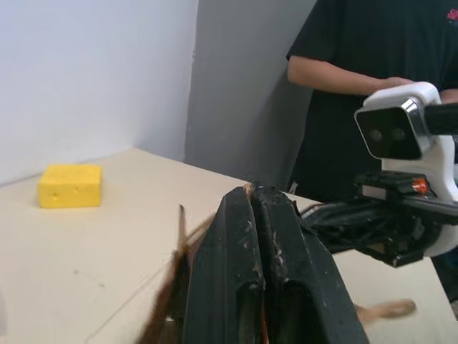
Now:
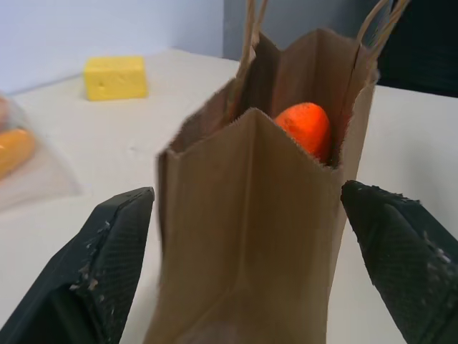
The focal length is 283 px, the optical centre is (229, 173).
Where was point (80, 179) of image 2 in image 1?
[7, 314]
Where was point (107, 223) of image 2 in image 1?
on the gripper
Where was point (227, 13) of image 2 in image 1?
[190, 118]
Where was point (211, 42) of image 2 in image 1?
[173, 142]
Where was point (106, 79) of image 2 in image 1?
[61, 190]
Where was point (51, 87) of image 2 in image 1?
[4, 190]
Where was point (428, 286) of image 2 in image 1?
on the gripper
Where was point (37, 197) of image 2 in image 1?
out of view
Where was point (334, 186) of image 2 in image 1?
out of view
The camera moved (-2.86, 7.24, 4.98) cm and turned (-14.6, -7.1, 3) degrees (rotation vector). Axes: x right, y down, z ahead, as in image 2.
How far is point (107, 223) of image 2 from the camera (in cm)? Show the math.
Same point in image 1: it moves with the camera, so can't triangulate
Depth ~ 6.8 cm
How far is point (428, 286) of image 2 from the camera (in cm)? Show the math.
Same point in image 1: it moves with the camera, so can't triangulate
Depth ~ 6.1 cm
